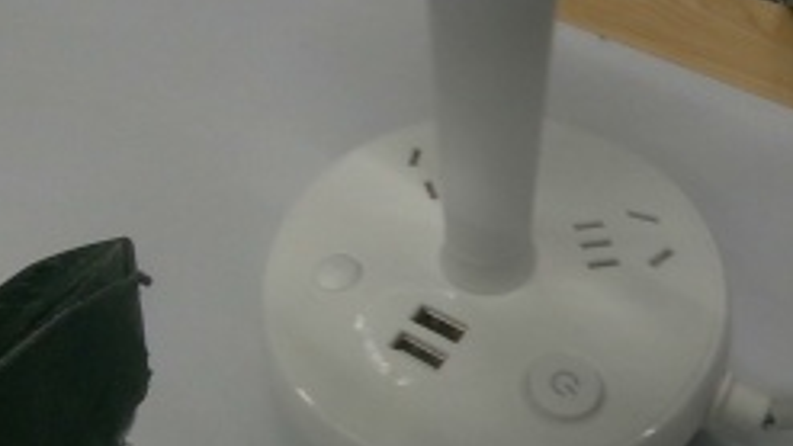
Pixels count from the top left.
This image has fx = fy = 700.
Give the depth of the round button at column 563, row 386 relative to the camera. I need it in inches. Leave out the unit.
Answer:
6.0
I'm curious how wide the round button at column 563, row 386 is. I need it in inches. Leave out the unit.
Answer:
0.6
